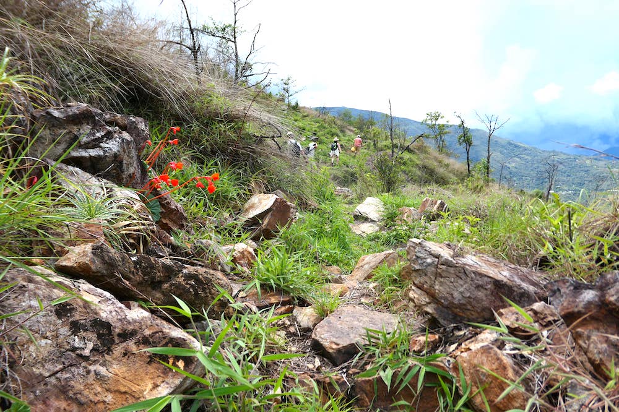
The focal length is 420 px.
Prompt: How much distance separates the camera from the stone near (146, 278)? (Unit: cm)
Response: 101.1 cm

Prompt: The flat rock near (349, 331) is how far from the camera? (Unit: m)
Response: 1.182 m

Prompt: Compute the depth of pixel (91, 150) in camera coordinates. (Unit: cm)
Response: 136.5 cm

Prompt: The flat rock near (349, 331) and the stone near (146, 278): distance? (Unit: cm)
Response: 56.7 cm

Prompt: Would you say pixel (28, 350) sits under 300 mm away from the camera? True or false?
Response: False

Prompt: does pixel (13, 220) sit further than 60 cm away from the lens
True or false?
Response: True

